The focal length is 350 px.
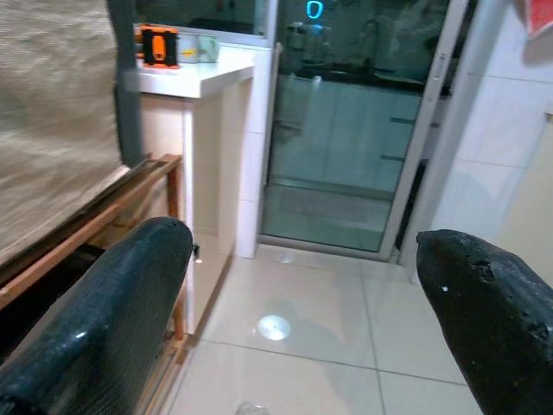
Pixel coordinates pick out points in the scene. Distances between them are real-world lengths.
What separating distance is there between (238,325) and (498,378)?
1.076 meters

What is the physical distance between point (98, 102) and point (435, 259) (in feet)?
1.585

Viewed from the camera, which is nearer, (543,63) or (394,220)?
(543,63)

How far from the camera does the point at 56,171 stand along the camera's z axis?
400mm

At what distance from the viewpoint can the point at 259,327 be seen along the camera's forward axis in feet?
3.532

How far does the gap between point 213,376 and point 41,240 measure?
685 mm

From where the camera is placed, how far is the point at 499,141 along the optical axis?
105.7 centimetres

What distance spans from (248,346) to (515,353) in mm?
1035

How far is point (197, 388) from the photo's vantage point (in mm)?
902

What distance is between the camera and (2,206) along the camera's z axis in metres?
0.338

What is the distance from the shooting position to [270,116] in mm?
1220

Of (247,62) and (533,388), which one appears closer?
(533,388)

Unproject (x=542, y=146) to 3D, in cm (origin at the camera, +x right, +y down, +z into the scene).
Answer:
(78.7, -17.2, 102.7)

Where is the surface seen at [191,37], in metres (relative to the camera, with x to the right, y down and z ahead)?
(-0.236, -0.466, 0.969)

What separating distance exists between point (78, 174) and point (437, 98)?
1.123m

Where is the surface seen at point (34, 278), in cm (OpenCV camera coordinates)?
(-26.1, 8.0, 37.5)

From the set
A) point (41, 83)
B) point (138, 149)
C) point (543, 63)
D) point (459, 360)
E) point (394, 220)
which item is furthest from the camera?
point (394, 220)

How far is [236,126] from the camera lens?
105.8cm

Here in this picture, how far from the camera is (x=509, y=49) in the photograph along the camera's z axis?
3.184 ft

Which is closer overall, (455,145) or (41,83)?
(41,83)

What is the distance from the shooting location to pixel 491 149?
1.069 meters

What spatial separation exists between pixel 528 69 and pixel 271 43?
2.451ft

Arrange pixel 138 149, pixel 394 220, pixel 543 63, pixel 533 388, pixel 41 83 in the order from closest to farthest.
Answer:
1. pixel 533 388
2. pixel 41 83
3. pixel 138 149
4. pixel 543 63
5. pixel 394 220
